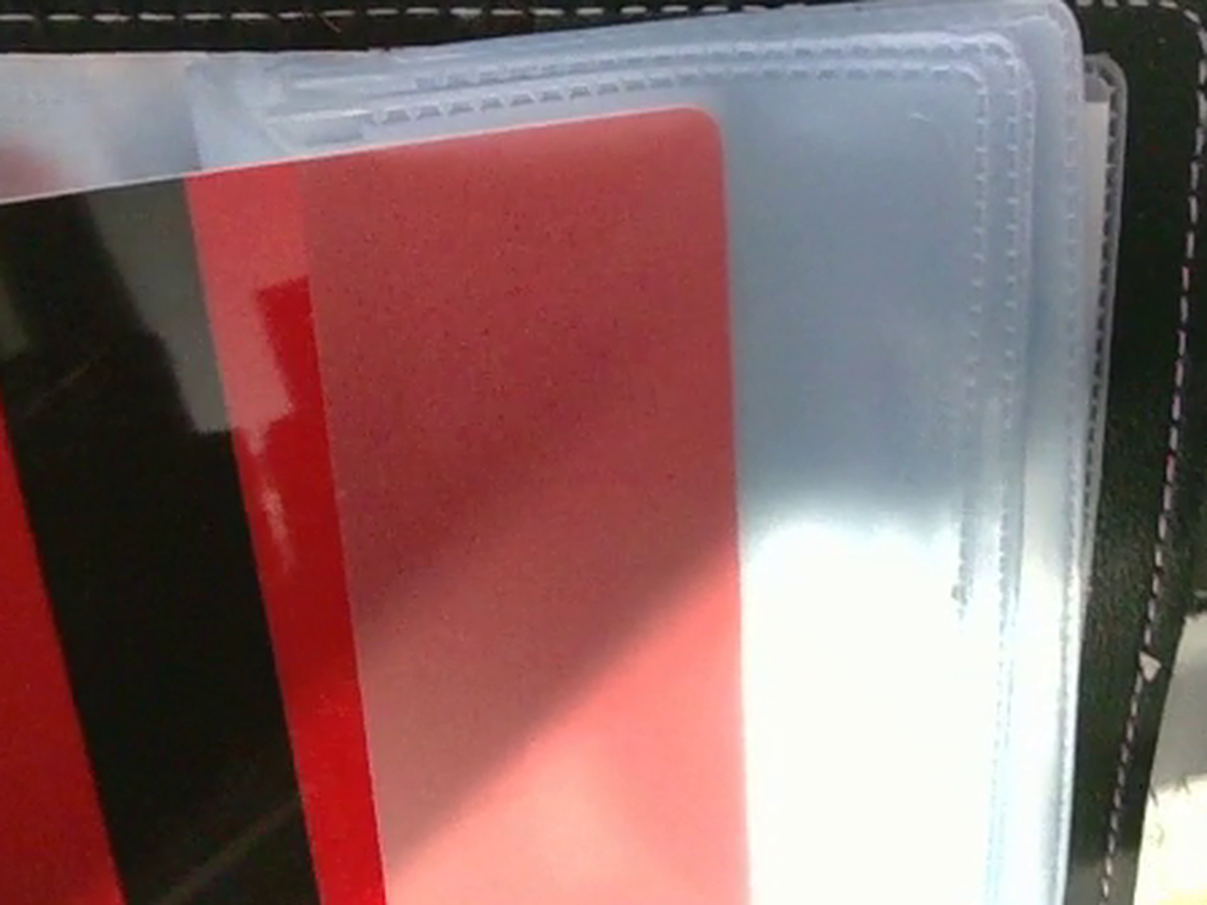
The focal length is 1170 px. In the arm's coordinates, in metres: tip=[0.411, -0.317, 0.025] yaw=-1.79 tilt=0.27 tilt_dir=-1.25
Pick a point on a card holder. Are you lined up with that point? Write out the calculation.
Card holder: at (1154, 14)
Going straight down, the gripper lands at: (775, 675)
Error right in the picture: about 0.034 m
Error up in the picture: about 0.055 m
Picture right, in the arm's axes = (cos(yaw), sin(yaw)) = (cos(-1.79), sin(-1.79)) = (-0.217, -0.976)
Picture up, in the arm's axes = (-sin(yaw), cos(yaw)) = (0.976, -0.217)
Move = error right * picture right + error up * picture up = 0.034 * (-0.217, -0.976) + 0.055 * (0.976, -0.217) = (0.046, -0.045) m
Target = tip + move = (0.411, -0.317) + (0.046, -0.045) = (0.457, -0.362) m
Distance to move = sqrt(0.046^2 + (-0.045)^2) = 0.064 m
Lined up (within 0.02 m)? 0.064 >= 0.02, so no
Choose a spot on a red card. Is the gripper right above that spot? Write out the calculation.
Red card: at (289, 416)
Going straight down, the gripper lands at: (775, 675)
Error right in the picture: about -0.033 m
Error up in the picture: about 0.034 m
Picture right, in the arm's axes = (cos(yaw), sin(yaw)) = (cos(-1.79), sin(-1.79)) = (-0.217, -0.976)
Picture up, in the arm's axes = (-sin(yaw), cos(yaw)) = (0.976, -0.217)
Move = error right * picture right + error up * picture up = -0.033 * (-0.217, -0.976) + 0.034 * (0.976, -0.217) = (0.040, 0.025) m
Target = tip + move = (0.411, -0.317) + (0.040, 0.025) = (0.451, -0.292) m
Distance to move = sqrt(0.040^2 + 0.025^2) = 0.047 m
Lined up (within 0.02 m)? 0.047 >= 0.02, so no
